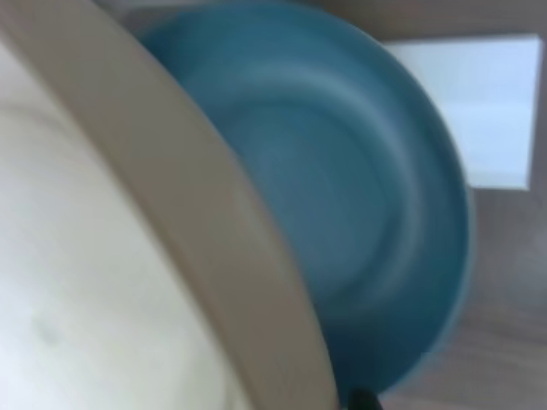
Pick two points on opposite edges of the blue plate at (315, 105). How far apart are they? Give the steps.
Real size ~ 17.2 cm
Edges: (247, 0), (435, 340)
Size in pixels = sqrt((435 - 247)**2 + (340 - 0)**2) = 389 px
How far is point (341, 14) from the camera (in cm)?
25.5
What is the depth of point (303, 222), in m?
0.277
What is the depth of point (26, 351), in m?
0.139
